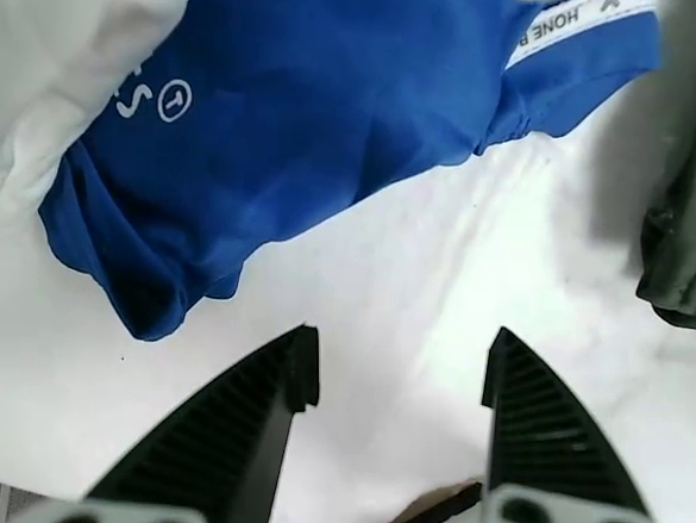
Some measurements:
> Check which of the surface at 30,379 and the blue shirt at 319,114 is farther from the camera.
surface at 30,379
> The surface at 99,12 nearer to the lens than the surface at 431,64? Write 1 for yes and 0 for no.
1
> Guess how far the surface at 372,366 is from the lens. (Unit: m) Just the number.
0.237
